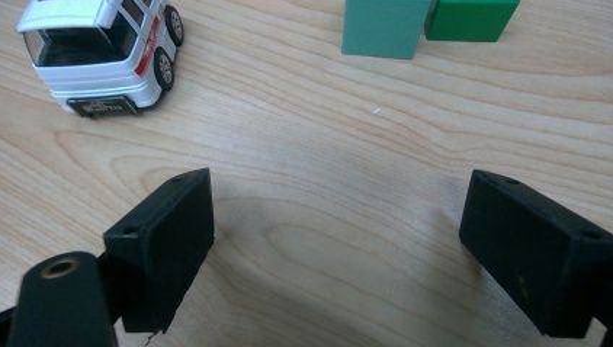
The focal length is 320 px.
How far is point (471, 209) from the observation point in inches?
3.32

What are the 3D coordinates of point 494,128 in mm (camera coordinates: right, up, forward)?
(72, 17, 120)

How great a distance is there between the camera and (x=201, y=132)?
12.4cm

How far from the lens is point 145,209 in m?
0.066

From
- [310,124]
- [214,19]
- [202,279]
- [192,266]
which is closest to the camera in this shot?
[192,266]

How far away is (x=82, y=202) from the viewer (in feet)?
0.366

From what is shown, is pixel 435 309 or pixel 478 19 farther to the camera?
pixel 478 19

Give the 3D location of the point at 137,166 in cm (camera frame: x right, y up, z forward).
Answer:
(-6.4, 0.3, 11.8)

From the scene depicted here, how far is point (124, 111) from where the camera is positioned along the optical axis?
12.4 cm

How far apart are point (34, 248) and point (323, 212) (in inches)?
3.81

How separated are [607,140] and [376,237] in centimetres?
9.5

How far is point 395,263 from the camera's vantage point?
0.097 metres

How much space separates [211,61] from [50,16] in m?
0.058

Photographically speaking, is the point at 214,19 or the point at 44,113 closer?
the point at 44,113

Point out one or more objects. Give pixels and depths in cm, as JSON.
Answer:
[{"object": "dark green block", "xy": [469, 16], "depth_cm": 13.3}, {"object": "light green block", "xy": [384, 25], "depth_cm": 12.6}]

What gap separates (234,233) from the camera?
104 mm

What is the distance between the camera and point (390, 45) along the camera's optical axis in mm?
134

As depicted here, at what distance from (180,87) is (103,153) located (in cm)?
4.1
